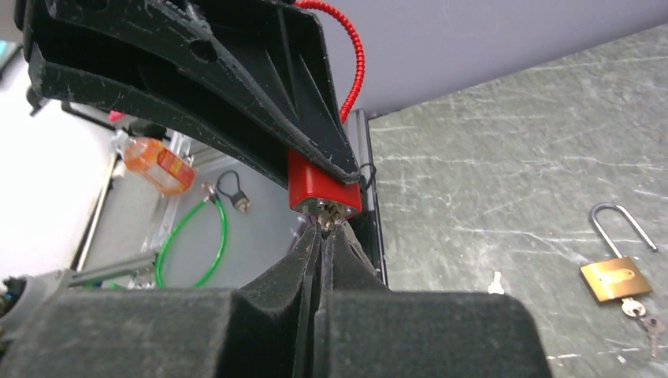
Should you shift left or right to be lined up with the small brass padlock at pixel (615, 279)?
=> right
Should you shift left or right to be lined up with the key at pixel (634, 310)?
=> right
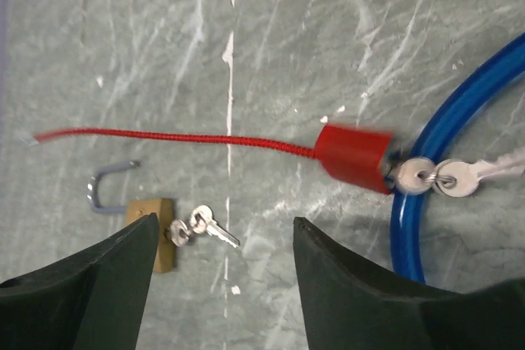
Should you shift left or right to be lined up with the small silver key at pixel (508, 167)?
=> right
